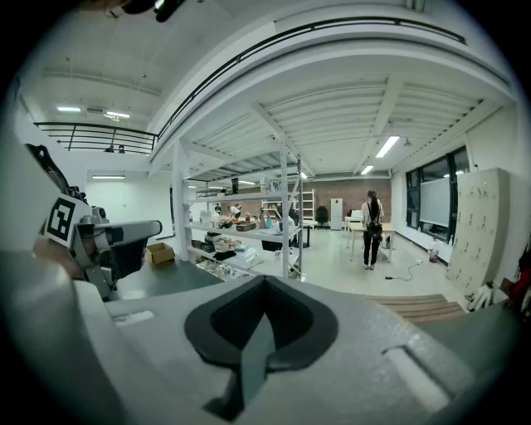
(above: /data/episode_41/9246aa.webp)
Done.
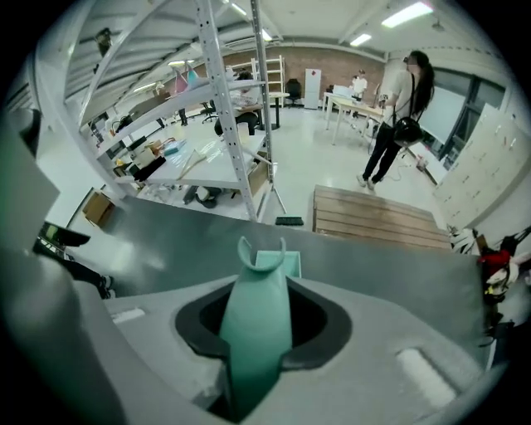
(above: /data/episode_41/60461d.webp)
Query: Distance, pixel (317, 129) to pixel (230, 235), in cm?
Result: The distance of pixel (317, 129) from pixel (230, 235) is about 298 cm.
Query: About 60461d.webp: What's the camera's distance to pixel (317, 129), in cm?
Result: Seen from the camera, pixel (317, 129) lies at a depth of 244 cm.
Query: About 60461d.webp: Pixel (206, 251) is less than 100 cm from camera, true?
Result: yes
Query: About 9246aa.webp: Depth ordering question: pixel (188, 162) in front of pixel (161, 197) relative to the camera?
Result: yes
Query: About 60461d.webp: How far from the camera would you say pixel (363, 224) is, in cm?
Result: Along the camera's viewing axis, pixel (363, 224) is 94 cm out.
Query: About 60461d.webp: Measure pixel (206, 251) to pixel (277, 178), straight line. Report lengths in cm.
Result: As the crow flies, pixel (206, 251) to pixel (277, 178) is 117 cm.
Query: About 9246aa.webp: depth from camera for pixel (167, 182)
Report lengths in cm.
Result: In camera coordinates, pixel (167, 182) has a depth of 429 cm.
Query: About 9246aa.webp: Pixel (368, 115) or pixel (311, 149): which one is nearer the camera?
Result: From the camera's viewpoint, the closer of pixel (368, 115) and pixel (311, 149) is pixel (368, 115).
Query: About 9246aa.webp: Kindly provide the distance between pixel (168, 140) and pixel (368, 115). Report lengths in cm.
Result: The direct distance between pixel (168, 140) and pixel (368, 115) works out to 395 cm.
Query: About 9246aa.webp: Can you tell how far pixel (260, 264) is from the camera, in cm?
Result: Pixel (260, 264) has a depth from the camera of 144 cm.
